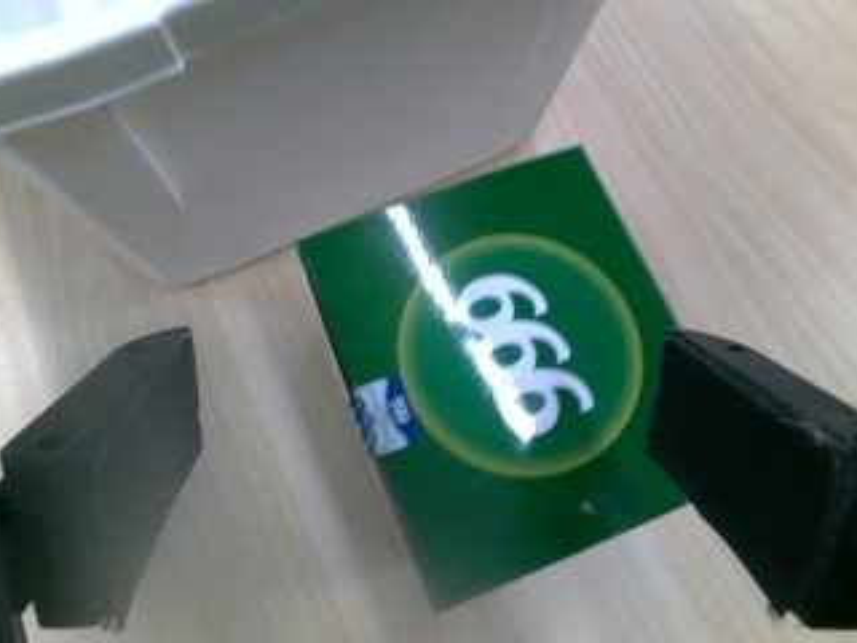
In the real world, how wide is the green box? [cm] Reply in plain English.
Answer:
Around 7.2 cm across.
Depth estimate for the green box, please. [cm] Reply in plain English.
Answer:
It's 12.9 cm away.
